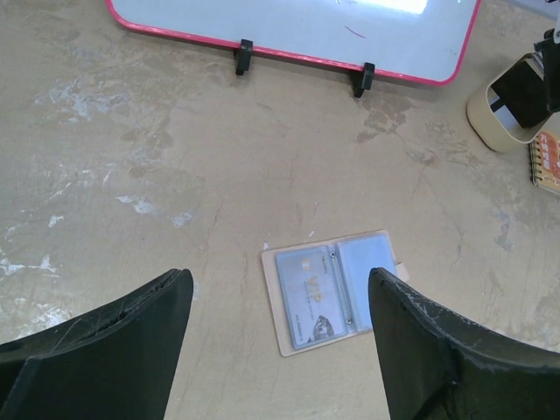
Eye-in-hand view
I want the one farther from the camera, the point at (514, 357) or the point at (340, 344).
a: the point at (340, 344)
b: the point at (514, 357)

a

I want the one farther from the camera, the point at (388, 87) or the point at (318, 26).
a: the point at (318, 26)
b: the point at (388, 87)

b

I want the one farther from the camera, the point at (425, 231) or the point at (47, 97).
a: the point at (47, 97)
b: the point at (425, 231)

b

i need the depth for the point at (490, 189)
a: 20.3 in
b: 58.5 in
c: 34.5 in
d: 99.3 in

a

